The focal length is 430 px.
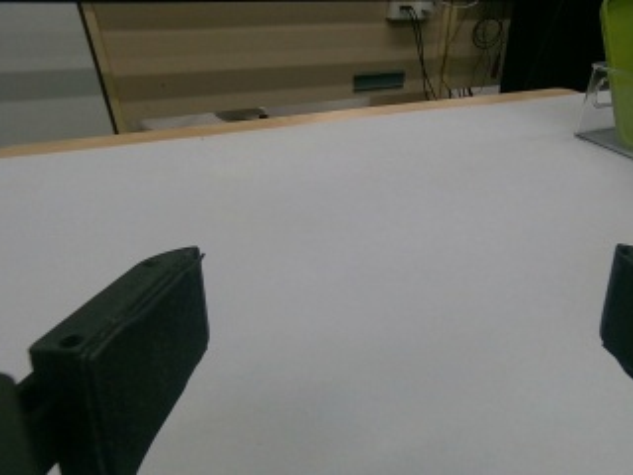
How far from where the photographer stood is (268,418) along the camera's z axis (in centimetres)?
17.1

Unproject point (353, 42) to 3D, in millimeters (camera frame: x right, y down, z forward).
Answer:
(130, -675, 1480)

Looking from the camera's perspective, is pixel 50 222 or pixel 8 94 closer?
pixel 50 222

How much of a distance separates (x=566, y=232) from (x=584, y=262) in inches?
1.35

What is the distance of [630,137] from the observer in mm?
375

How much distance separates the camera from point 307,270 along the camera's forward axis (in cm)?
25.0

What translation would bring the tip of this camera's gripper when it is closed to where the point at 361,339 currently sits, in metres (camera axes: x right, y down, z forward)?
(0.001, 0.041, 0.091)

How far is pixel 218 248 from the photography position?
10.65 inches

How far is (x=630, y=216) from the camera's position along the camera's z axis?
292 mm

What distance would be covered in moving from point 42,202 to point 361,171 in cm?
23.8

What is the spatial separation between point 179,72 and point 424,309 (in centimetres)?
135.2

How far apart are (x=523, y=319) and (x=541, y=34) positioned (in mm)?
1444

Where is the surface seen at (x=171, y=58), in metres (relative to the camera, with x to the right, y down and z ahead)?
(-0.433, -0.539, 1.333)

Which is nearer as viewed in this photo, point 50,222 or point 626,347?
point 626,347

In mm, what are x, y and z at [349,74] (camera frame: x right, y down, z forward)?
(121, -587, 1539)

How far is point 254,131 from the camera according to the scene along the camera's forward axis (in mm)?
446

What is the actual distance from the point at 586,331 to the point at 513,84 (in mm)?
1507

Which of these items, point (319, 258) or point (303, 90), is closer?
point (319, 258)

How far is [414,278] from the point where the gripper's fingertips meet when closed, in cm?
13.5

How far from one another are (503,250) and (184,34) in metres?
1.313

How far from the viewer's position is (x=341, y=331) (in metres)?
0.208

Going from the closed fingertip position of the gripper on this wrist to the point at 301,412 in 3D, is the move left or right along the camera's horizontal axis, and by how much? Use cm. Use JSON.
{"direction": "left", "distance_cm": 2.6}

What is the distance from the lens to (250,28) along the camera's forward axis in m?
1.355

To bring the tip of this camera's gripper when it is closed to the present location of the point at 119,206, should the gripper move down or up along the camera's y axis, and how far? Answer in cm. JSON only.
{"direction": "up", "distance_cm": 2.9}

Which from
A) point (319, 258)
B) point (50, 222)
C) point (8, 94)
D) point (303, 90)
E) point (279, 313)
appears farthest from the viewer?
point (303, 90)

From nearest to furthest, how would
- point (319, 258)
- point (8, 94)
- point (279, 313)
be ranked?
point (279, 313), point (319, 258), point (8, 94)

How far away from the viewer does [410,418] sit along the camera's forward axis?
16.7 cm
